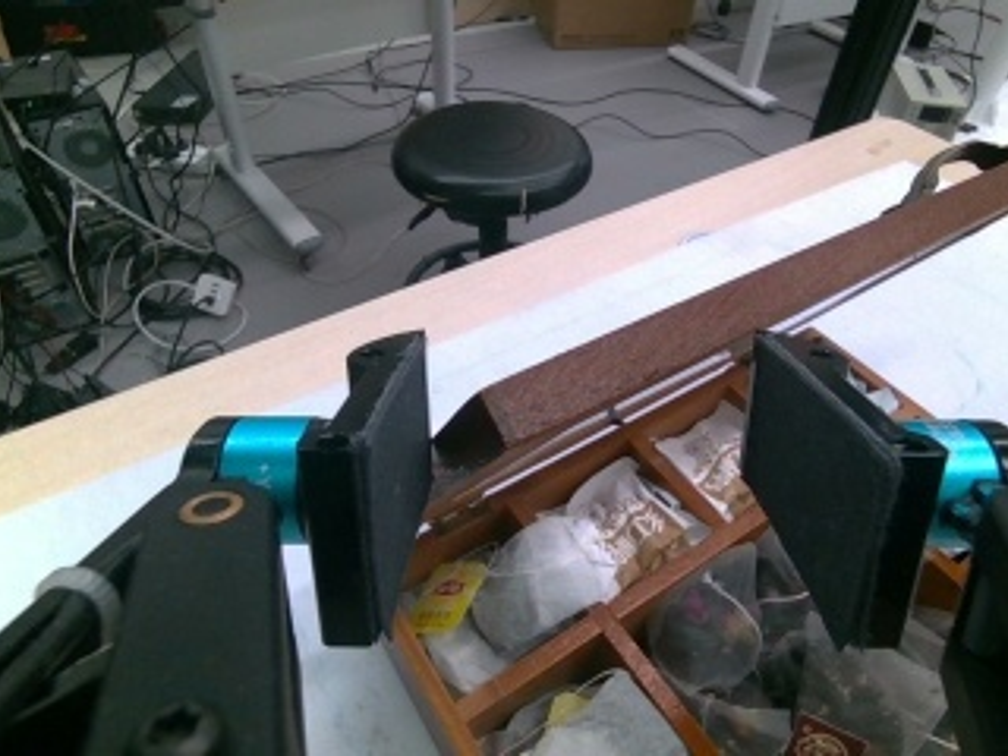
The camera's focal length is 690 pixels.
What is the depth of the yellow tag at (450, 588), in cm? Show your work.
True size ≈ 2.8 cm
Edge pixels: (428, 630), (466, 561)
Size in the image = √((466 - 428)² + (630 - 561)²) = 79 px
Distance from the camera = focal length × true size / size in the image = 690 × 2.8 / 79 = 24.5 cm
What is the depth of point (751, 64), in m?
2.17
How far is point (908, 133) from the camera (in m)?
0.68
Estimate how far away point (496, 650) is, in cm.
24.7
